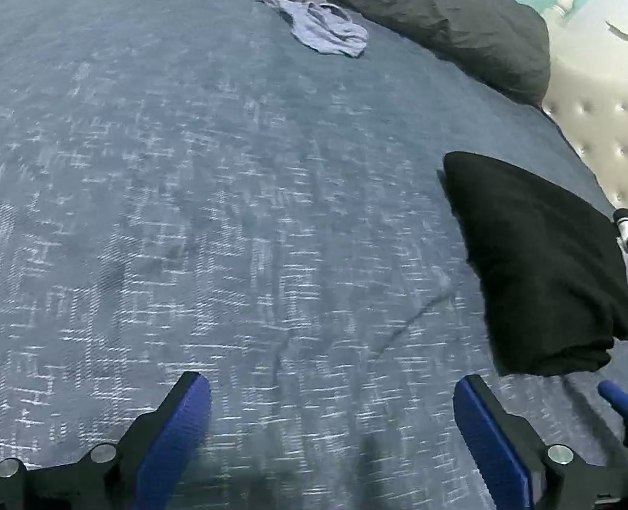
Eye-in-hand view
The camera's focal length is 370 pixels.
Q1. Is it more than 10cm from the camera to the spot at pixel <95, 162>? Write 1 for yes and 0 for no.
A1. 1

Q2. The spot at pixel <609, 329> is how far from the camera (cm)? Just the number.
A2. 26.5

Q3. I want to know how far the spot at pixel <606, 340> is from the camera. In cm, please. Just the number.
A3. 26.6

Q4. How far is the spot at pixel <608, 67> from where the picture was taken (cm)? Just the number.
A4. 79.4

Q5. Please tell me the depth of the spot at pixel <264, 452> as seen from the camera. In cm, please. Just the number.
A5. 15.1

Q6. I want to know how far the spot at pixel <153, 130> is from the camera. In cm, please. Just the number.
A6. 22.5

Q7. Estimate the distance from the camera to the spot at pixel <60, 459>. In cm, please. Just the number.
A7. 10.6

